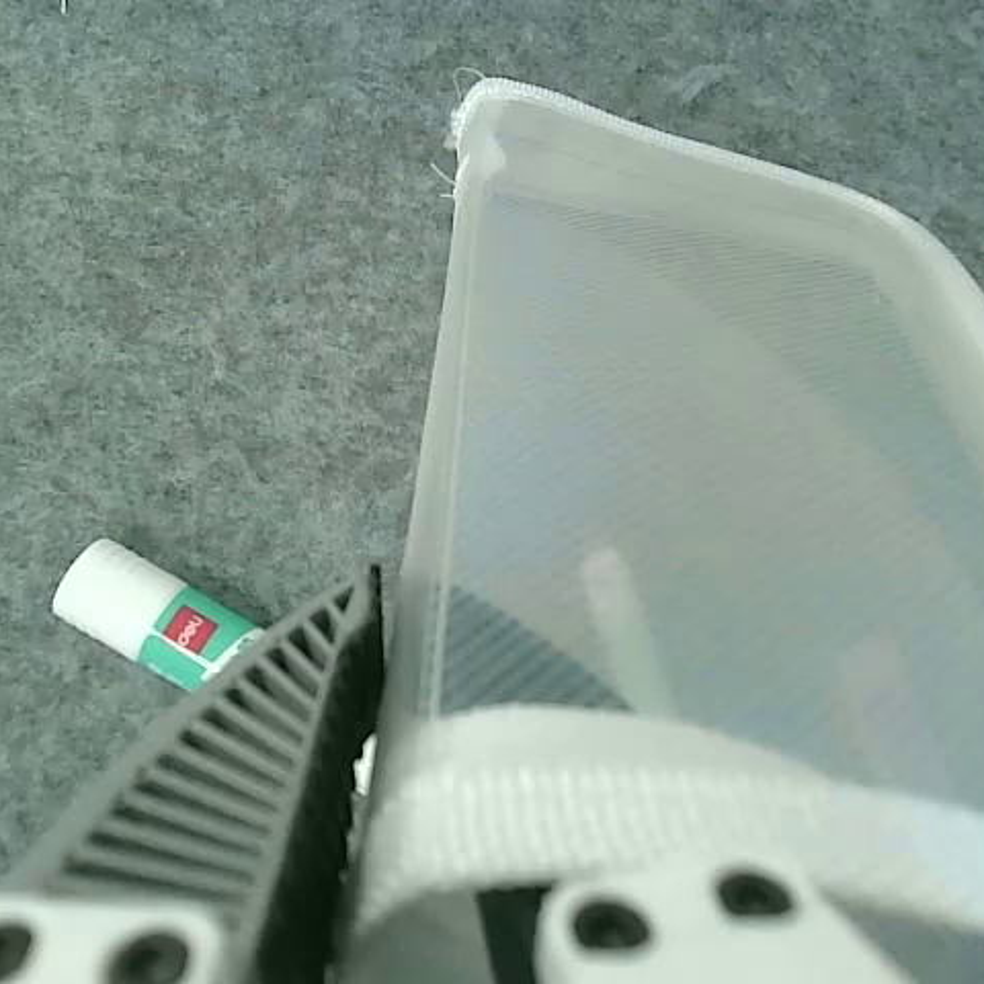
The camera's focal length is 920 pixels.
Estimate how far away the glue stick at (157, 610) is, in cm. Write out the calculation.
True size ~ 1.9 cm
Edge pixels: (130, 658), (177, 577)
Size in pixels = sqrt((177 - 130)**2 + (658 - 577)**2) = 94 px
Distance = focal length * true size / size in pixels = 920 * 1.9 / 94 = 18.6 cm
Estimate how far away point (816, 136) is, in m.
0.260
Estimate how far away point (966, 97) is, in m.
0.269
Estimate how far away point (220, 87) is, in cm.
24.1
